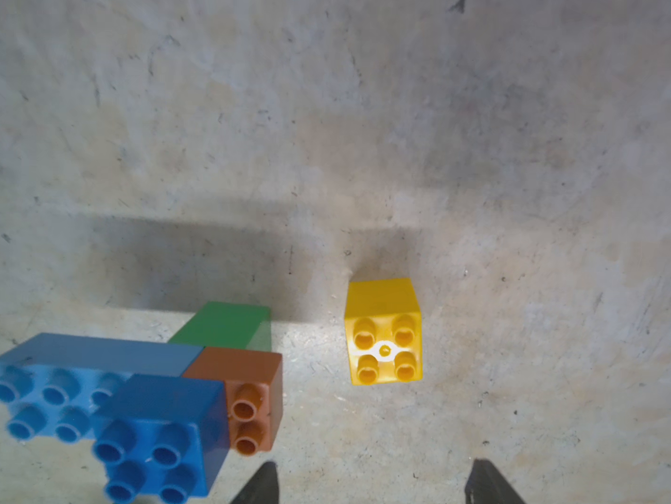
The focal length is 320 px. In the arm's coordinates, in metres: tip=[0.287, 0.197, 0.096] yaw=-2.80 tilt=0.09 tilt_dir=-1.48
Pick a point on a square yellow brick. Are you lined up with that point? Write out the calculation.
Square yellow brick: at (383, 320)
Where the gripper would land: (379, 371)
Error right in the picture: about 0.001 m
Error up in the picture: about 0.022 m
Picture right, in the arm's axes = (cos(yaw), sin(yaw)) = (cos(-2.80), sin(-2.80)) = (-0.942, -0.335)
Picture up, in the arm's axes = (-sin(yaw), cos(yaw)) = (0.335, -0.942)
Move = error right * picture right + error up * picture up = 0.001 * (-0.942, -0.335) + 0.022 * (0.335, -0.942) = (0.006, -0.021) m
Goal = tip + move = (0.287, 0.197) + (0.006, -0.021) = (0.293, 0.176) m
Distance to move = sqrt(0.006^2 + (-0.021)^2) = 0.022 m
Lined up (within 0.02 m)? 0.022 >= 0.02, so no
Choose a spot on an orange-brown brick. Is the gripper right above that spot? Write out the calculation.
Orange-brown brick: at (250, 371)
Where the gripper would land: (379, 371)
Error right in the picture: about -0.049 m
Error up in the picture: about 0.008 m
Picture right, in the arm's axes = (cos(yaw), sin(yaw)) = (cos(-2.80), sin(-2.80)) = (-0.942, -0.335)
Picture up, in the arm's axes = (-sin(yaw), cos(yaw)) = (0.335, -0.942)
Move = error right * picture right + error up * picture up = -0.049 * (-0.942, -0.335) + 0.008 * (0.335, -0.942) = (0.049, 0.009) m
Goal = tip + move = (0.287, 0.197) + (0.049, 0.009) = (0.336, 0.206) m
Distance to move = sqrt(0.049^2 + 0.009^2) = 0.050 m
Lined up (within 0.02 m)? 0.050 >= 0.02, so no
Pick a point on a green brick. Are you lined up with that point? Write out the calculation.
Green brick: at (234, 326)
Where the gripper would land: (379, 371)
Error right in the picture: about -0.068 m
Error up in the picture: about 0.009 m
Picture right, in the arm's axes = (cos(yaw), sin(yaw)) = (cos(-2.80), sin(-2.80)) = (-0.942, -0.335)
Picture up, in the arm's axes = (-sin(yaw), cos(yaw)) = (0.335, -0.942)
Move = error right * picture right + error up * picture up = -0.068 * (-0.942, -0.335) + 0.009 * (0.335, -0.942) = (0.067, 0.014) m
Goal = tip + move = (0.287, 0.197) + (0.067, 0.014) = (0.354, 0.211) m
Distance to move = sqrt(0.067^2 + 0.014^2) = 0.068 m
Lined up (within 0.02 m)? 0.068 >= 0.02, so no
